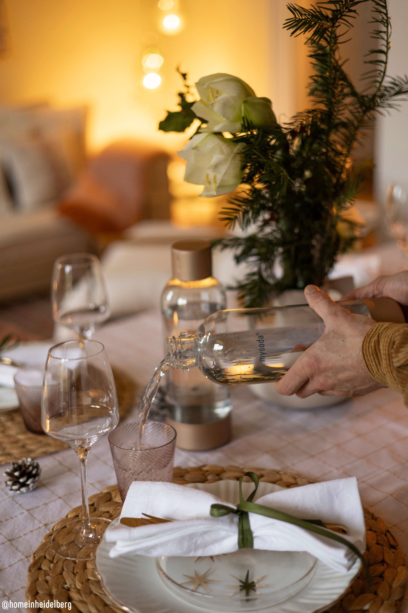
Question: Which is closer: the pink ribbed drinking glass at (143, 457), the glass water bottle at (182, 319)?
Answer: The pink ribbed drinking glass

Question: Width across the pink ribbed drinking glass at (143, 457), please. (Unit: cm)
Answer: Approximately 7.6 cm

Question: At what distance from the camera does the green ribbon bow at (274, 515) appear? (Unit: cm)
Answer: Approximately 82.9 cm

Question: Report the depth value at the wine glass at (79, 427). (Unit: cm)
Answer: Approximately 89.3 cm

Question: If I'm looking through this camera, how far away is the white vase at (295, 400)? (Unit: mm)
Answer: Approximately 1152 mm

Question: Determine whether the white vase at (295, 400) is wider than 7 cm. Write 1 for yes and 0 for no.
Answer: 1

